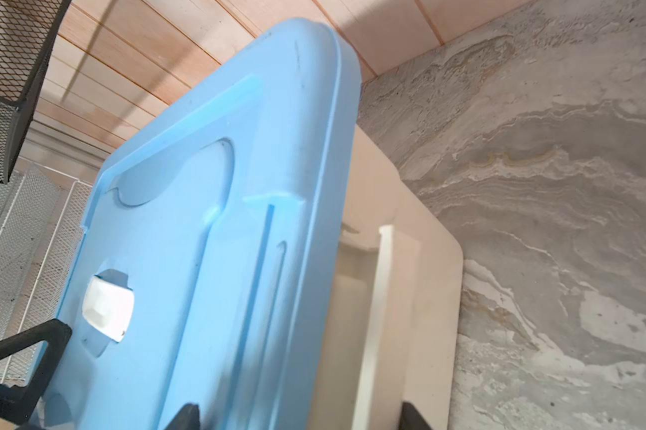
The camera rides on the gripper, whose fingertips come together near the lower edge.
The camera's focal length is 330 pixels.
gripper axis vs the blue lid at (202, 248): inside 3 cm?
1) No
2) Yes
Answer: 1
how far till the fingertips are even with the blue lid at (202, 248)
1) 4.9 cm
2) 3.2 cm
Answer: 1
